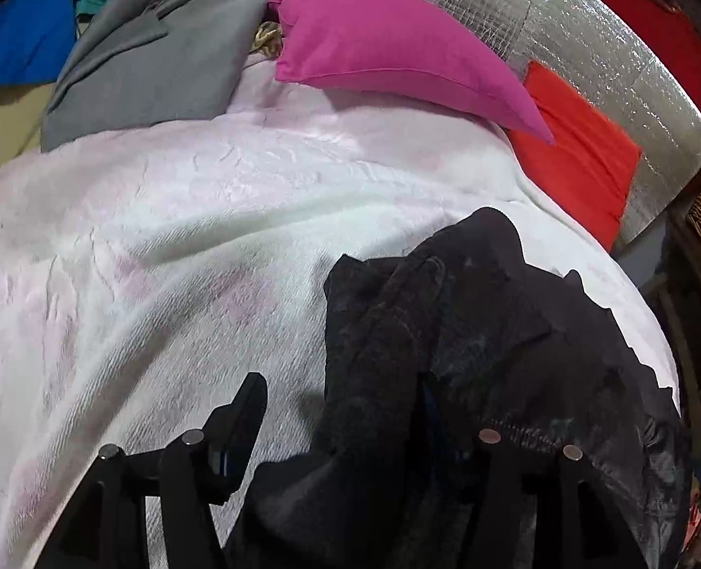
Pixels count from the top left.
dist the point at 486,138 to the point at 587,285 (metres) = 0.26
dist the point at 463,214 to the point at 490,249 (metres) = 0.12
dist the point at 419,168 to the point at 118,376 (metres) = 0.37
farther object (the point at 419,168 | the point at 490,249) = point at 419,168
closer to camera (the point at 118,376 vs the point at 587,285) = point at 118,376
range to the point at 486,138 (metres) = 0.37
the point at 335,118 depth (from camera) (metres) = 0.35
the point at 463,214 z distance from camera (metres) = 0.31
